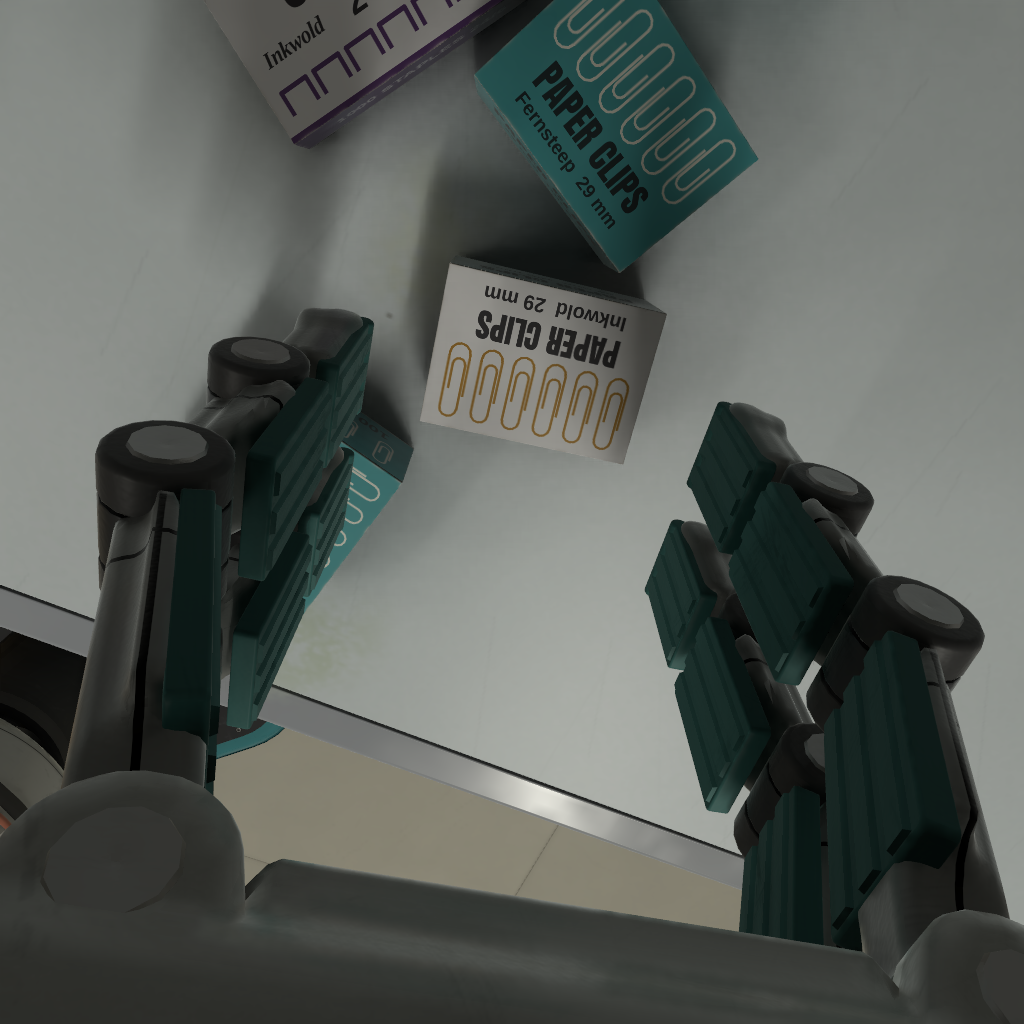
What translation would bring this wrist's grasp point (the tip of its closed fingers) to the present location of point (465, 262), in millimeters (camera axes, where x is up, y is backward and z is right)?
(60, -42, -13)

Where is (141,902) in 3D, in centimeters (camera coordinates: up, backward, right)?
(-2.3, -4.6, -2.2)

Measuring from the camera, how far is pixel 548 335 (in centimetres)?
18.6

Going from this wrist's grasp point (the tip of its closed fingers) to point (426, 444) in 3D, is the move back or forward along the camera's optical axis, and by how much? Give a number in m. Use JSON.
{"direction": "forward", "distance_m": 0.077}

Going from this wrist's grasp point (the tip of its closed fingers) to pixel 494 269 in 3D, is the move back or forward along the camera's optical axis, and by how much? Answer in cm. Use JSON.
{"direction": "forward", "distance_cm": 4.2}

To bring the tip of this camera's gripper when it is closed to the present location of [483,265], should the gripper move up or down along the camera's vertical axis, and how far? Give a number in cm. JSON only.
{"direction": "up", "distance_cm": 6.0}

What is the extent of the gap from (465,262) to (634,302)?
4.3cm

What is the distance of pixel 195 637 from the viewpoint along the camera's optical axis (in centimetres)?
6.7

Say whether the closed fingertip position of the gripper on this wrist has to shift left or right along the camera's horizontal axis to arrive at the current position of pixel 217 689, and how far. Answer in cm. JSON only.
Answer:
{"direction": "left", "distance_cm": 2.6}

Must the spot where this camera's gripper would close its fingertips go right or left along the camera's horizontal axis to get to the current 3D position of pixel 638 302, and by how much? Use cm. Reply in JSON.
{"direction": "right", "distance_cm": 3.0}

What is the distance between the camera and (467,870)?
145.8cm

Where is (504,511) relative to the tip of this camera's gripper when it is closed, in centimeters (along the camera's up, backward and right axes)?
(-0.1, -8.5, -0.4)

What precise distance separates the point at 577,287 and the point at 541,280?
1.1cm

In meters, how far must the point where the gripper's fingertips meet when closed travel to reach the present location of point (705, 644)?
0.042

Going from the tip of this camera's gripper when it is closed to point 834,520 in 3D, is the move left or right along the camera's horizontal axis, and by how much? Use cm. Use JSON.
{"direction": "right", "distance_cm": 4.8}

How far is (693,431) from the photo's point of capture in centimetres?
22.6

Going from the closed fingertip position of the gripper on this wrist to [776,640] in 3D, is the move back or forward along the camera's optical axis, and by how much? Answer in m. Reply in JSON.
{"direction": "back", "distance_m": 0.036}

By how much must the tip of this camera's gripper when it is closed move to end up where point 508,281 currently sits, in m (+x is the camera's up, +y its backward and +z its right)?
(0.052, -0.032, -0.003)

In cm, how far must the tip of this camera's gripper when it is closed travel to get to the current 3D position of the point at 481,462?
8.1
